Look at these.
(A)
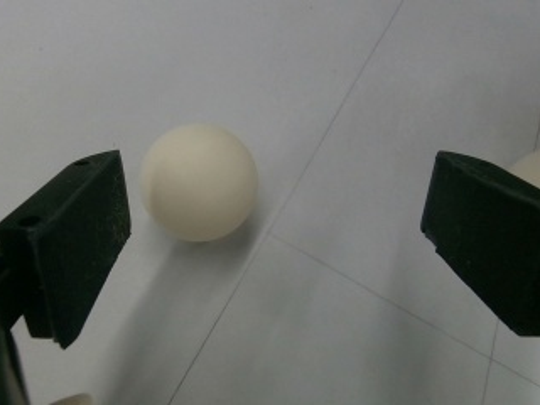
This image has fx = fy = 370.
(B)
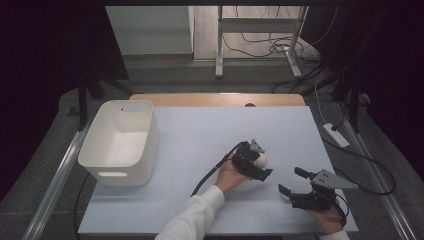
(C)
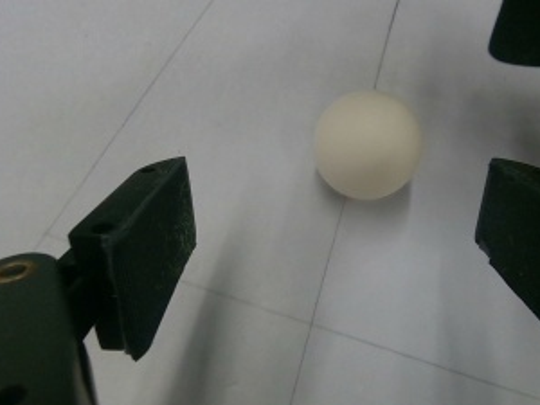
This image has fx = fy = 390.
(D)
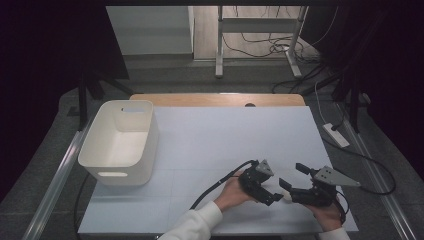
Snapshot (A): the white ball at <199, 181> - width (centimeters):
4
